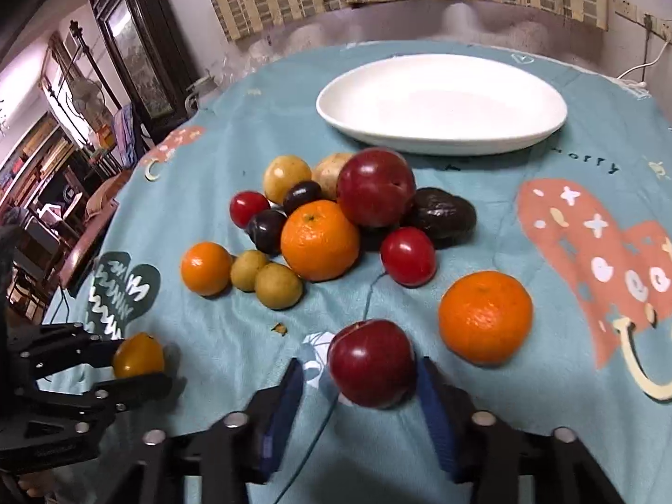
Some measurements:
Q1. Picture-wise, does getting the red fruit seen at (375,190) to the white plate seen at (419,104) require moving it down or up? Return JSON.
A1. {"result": "up"}

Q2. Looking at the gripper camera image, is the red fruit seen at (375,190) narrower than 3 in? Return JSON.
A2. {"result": true}

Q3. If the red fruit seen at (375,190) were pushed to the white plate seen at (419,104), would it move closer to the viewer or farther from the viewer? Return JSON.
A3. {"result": "farther"}

